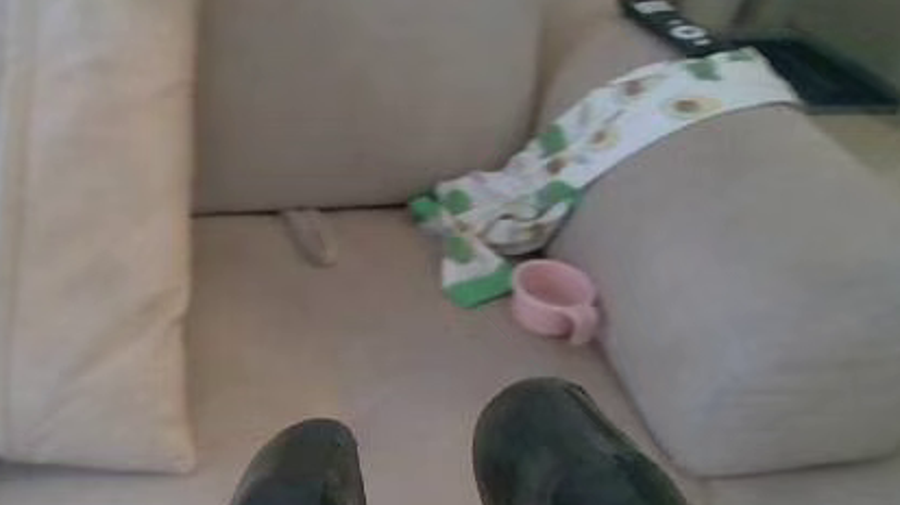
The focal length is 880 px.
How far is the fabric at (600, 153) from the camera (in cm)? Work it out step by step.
Actual span ~ 38.6 cm
Opposite edges: (443, 258), (755, 51)
Apparent span = sqrt((755 - 443)**2 + (258 - 51)**2) = 374 px
Distance from the camera = focal length * actual span / apparent span = 880 * 38.6 / 374 = 90.8 cm
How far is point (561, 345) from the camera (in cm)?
82.4
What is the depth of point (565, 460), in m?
0.080
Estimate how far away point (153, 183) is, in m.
0.686
